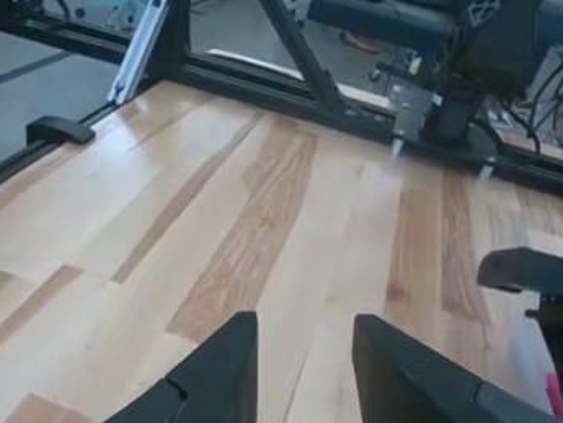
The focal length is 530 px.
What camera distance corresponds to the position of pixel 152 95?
63.8 centimetres

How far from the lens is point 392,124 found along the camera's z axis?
66.7cm

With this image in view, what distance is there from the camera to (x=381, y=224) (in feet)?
1.633

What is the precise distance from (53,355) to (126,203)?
169 mm

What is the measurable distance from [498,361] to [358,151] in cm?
31.7

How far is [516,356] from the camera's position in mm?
382

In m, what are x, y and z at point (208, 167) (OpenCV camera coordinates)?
(-0.072, -0.043, 0.519)

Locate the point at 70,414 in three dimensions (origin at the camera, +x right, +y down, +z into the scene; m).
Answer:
(-0.109, 0.105, 0.264)

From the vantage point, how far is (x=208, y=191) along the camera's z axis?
18.91 inches

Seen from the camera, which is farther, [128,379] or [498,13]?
[498,13]

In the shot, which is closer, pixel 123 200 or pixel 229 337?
pixel 229 337

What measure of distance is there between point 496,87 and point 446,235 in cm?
21.0

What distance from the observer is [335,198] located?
1.712 ft

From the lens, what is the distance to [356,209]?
0.512 m

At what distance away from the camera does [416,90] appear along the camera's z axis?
0.648m

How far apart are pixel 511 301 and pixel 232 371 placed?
41.5 cm

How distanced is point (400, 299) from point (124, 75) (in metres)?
0.404

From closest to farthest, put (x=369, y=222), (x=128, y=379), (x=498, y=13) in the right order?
(x=128, y=379)
(x=369, y=222)
(x=498, y=13)

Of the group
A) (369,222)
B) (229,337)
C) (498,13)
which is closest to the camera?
(229,337)

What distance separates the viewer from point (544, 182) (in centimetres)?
64.2

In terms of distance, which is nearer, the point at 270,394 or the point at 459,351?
the point at 270,394

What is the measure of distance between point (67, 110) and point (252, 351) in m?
0.590

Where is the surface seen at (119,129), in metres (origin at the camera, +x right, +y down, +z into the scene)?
(-0.167, -0.084, 0.546)
